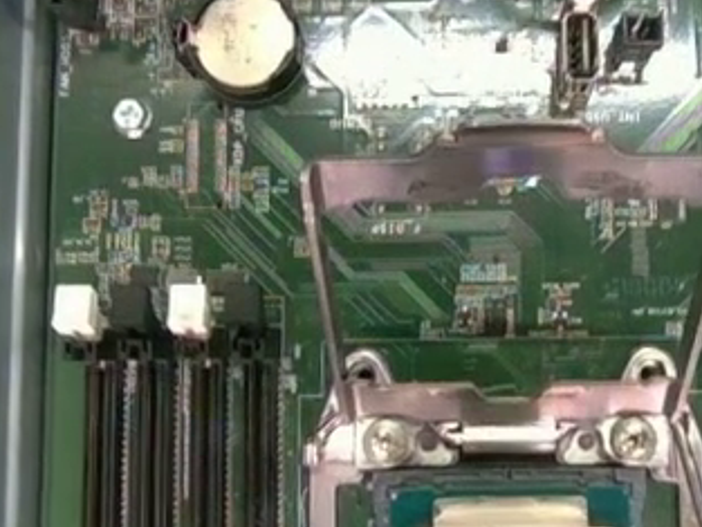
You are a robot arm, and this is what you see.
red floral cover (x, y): Not in the image.
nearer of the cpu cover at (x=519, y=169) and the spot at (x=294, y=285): The cpu cover at (x=519, y=169).
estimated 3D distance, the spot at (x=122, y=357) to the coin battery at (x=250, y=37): 6.7 centimetres.
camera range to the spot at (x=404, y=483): 16.5 centimetres.
